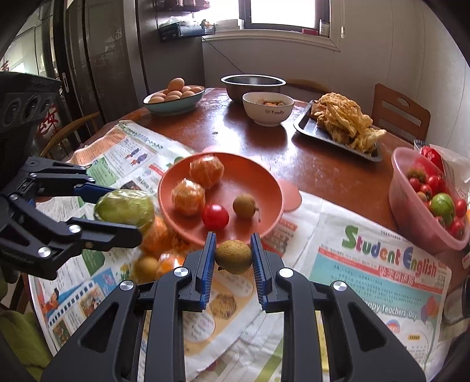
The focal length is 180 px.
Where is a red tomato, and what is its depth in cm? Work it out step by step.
Position in the image: (215, 216)
Edges: (201, 217), (229, 217)
Size in pixels = 229 - 201 = 28 px
True size: about 2.8 cm
Distance = focal length * true size / size in pixels = 180 * 2.8 / 28 = 18.0 cm
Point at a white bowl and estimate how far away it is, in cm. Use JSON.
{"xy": [268, 110], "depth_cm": 31.9}
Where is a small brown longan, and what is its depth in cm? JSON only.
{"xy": [234, 256], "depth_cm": 10.4}
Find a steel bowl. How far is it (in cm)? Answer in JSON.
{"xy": [252, 85], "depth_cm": 38.5}
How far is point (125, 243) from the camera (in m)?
0.105
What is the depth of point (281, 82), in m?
0.447
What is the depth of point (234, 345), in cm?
11.3
